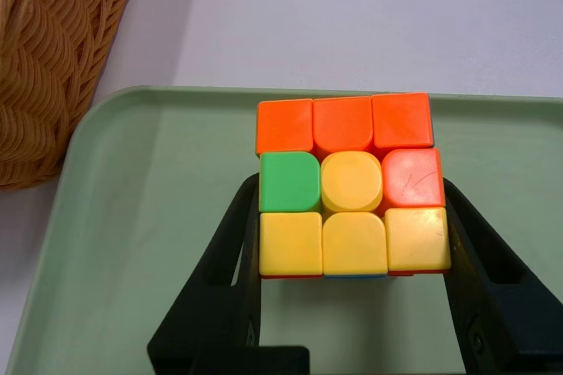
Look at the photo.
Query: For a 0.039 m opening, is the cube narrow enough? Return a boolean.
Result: True
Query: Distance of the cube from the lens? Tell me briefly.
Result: About 0.108 m.
